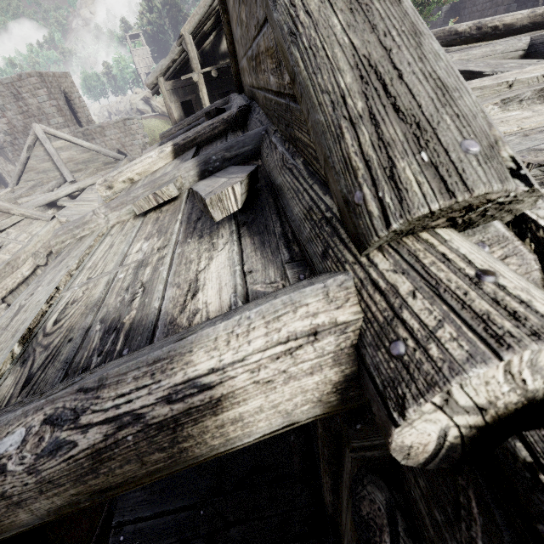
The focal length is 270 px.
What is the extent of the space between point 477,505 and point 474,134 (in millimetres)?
812

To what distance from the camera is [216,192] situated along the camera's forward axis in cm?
130

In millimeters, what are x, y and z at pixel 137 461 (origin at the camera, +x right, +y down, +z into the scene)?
(-378, 531, 763)

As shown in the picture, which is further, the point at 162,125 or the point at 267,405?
the point at 162,125

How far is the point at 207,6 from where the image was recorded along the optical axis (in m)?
12.6

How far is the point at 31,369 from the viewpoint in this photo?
4.22 feet

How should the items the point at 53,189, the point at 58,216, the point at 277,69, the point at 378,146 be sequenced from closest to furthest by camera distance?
the point at 378,146
the point at 277,69
the point at 58,216
the point at 53,189

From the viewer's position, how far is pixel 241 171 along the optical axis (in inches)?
65.3

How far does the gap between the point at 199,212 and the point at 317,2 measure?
1.38 m

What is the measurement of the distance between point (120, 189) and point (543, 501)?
4.92m

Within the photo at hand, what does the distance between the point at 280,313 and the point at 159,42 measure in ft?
253

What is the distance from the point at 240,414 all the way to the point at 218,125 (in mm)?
4131

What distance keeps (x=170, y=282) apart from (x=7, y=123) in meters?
33.8

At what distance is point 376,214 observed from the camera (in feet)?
2.18

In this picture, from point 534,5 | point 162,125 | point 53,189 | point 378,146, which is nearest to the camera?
point 378,146

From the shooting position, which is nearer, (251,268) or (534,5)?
(251,268)

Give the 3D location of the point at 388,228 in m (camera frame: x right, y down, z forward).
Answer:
(0.27, -0.10, 0.64)

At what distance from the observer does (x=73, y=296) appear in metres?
1.73

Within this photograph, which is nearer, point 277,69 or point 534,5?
point 277,69

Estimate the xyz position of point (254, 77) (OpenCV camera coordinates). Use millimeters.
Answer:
(-195, -2176, 3047)

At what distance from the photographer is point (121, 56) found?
75.4 metres

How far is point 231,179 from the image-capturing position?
1452 mm

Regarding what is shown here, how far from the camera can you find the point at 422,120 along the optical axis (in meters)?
0.63
